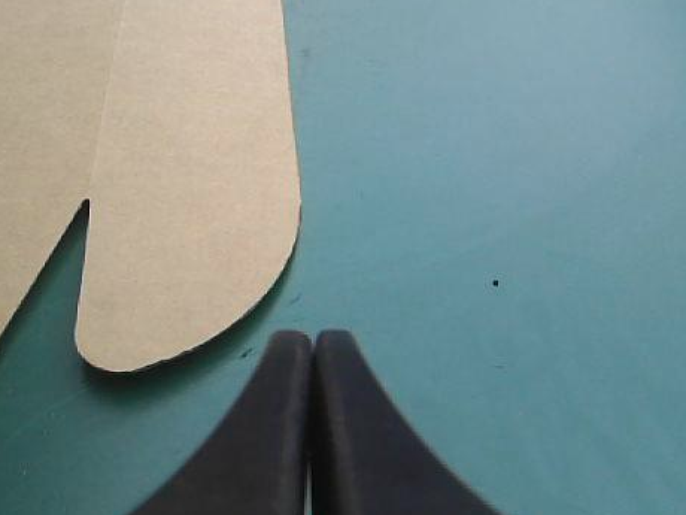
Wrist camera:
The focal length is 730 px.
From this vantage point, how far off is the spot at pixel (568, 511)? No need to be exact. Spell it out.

Eleven inches

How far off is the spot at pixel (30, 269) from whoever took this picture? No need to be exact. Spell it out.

Thirteen inches

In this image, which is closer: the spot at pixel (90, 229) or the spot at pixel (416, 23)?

The spot at pixel (90, 229)

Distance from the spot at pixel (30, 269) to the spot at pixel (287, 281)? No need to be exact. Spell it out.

Four inches

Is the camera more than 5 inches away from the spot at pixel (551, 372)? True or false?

True

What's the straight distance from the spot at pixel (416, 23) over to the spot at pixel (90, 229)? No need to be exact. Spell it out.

Ten inches

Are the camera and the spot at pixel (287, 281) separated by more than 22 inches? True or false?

False

